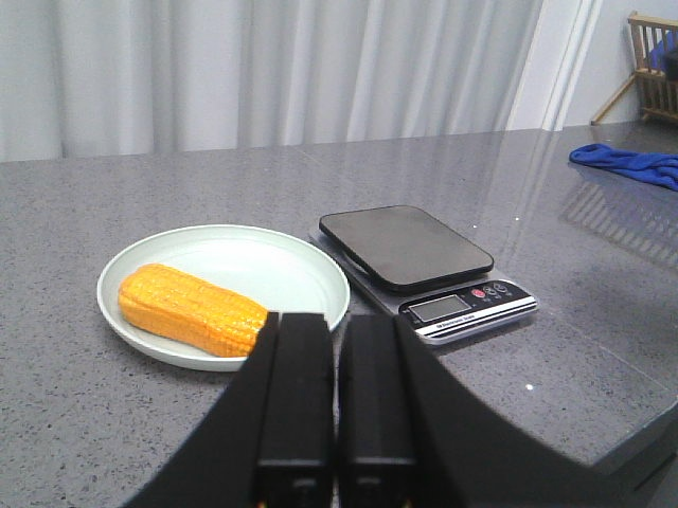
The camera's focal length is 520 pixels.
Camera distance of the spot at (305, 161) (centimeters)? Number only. 79.7
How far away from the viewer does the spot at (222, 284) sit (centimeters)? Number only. 46.1
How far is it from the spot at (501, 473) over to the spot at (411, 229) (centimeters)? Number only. 48.2
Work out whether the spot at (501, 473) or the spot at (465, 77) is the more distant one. spot at (465, 77)
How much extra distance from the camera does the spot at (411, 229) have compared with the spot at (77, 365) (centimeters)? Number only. 18.3
